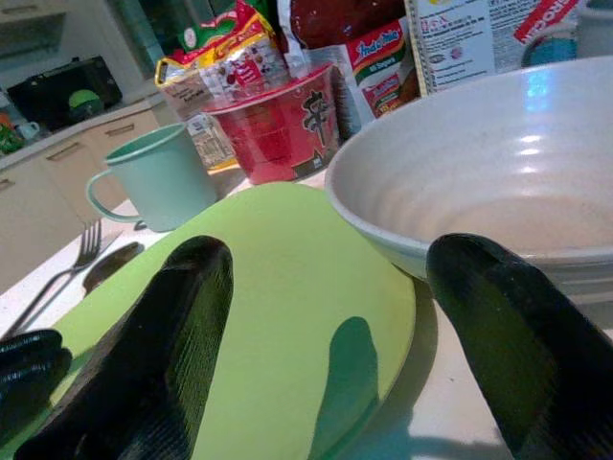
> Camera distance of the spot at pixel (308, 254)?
9.1 inches, roughly.
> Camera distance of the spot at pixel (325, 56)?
15.1 inches, roughly.
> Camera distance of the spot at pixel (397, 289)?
6.4 inches, roughly.
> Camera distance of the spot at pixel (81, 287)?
13.0 inches, roughly.
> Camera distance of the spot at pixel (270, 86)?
14.2 inches, roughly.
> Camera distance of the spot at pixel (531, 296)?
2.7 inches, roughly.
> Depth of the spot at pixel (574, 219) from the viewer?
It's 7.1 inches away.
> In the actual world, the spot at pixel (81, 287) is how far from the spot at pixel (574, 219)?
approx 14.2 inches
